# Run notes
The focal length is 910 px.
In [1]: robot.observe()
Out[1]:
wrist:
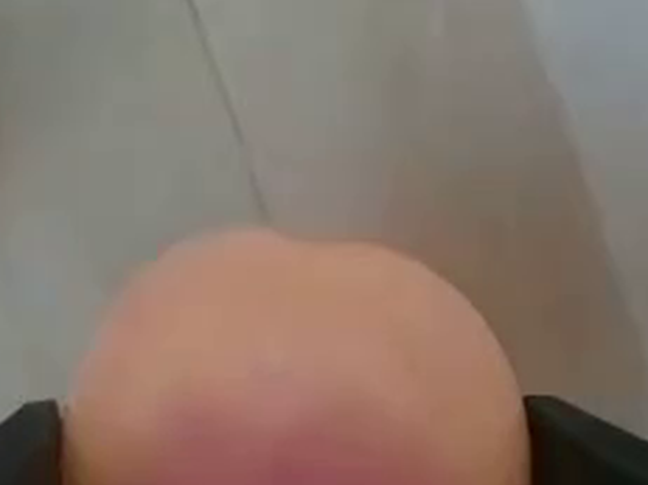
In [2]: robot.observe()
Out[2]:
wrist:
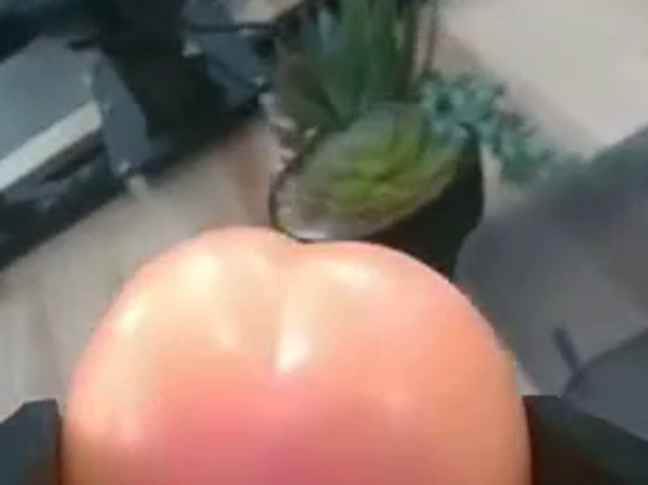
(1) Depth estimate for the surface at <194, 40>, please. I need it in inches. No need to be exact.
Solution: 25in.
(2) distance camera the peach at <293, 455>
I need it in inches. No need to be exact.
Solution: 3in.
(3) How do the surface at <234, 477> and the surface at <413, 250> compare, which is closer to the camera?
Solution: It looks like the surface at <234, 477> is nearer.
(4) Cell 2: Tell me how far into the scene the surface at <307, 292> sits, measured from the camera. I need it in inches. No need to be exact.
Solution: About 4in from the camera.
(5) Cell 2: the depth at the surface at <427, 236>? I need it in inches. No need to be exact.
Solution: 16in or so.
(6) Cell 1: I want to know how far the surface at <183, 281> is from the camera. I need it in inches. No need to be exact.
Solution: The depth is 4in.
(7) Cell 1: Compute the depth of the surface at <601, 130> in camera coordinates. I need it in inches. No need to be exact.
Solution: 5in or so.
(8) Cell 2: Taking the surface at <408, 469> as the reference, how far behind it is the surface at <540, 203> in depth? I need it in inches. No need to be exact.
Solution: My estimate is 10in.
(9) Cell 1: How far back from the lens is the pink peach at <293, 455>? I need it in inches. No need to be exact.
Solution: Maybe 3in.
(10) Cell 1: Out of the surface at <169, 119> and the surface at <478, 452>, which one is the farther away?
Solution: Farther: the surface at <169, 119>
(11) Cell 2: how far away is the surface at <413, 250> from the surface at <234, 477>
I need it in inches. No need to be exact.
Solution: About 13in apart.
